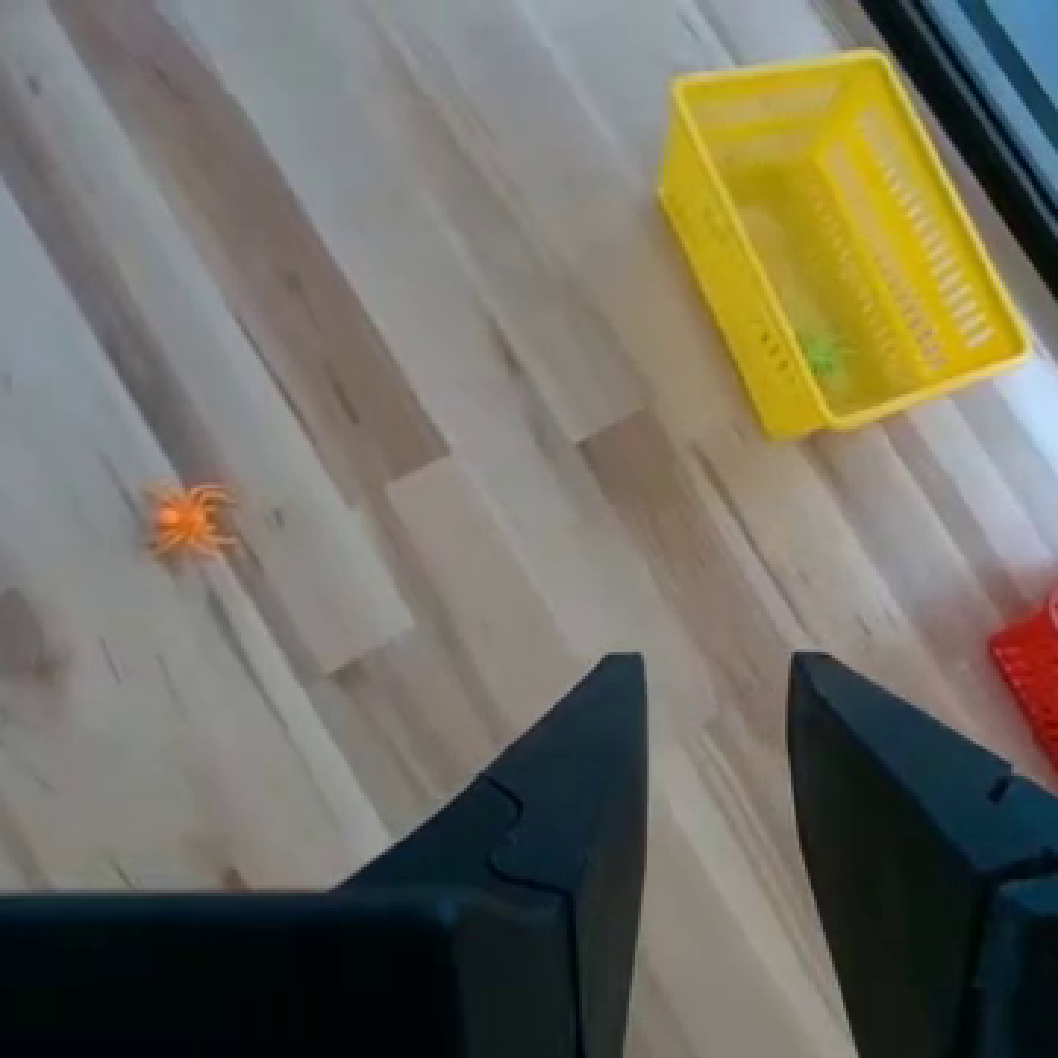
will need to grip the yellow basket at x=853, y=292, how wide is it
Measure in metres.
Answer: 0.116
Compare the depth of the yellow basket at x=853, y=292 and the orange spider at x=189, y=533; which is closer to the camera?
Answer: orange spider
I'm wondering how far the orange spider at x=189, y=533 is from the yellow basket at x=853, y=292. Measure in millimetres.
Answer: 301
